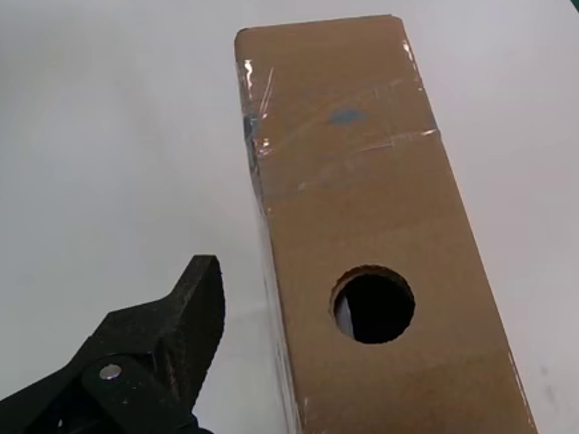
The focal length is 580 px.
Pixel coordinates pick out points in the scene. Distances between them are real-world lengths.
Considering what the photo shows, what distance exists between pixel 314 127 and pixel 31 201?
296mm

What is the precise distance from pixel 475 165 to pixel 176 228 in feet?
0.69

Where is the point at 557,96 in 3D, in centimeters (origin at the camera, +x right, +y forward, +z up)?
(20.8, 43.1, 9.4)

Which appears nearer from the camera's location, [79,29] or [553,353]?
[553,353]

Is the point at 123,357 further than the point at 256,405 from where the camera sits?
No

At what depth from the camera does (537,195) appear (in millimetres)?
391

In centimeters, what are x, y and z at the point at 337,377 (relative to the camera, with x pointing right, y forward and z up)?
(1.1, 13.2, -3.7)

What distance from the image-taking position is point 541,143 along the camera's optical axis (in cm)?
41.1

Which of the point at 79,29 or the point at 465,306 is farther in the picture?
the point at 79,29

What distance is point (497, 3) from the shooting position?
1.557ft

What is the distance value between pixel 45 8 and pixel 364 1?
24.5 cm

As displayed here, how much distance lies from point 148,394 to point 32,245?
322 mm

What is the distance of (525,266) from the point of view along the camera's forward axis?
36.8 cm

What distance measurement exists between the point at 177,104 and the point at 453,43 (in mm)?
218

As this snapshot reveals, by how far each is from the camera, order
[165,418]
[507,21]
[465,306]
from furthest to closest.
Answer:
[507,21]
[465,306]
[165,418]

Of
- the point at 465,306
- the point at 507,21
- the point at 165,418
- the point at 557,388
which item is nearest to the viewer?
the point at 165,418

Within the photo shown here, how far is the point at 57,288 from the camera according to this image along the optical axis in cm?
37.5

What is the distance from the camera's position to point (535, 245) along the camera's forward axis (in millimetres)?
374

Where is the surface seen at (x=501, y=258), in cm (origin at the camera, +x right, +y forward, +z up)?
(14.1, 37.1, -2.8)

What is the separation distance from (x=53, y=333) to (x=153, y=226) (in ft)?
0.28

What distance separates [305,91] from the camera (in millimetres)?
168

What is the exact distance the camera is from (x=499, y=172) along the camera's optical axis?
1.314ft

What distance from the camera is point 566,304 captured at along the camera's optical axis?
0.35 meters
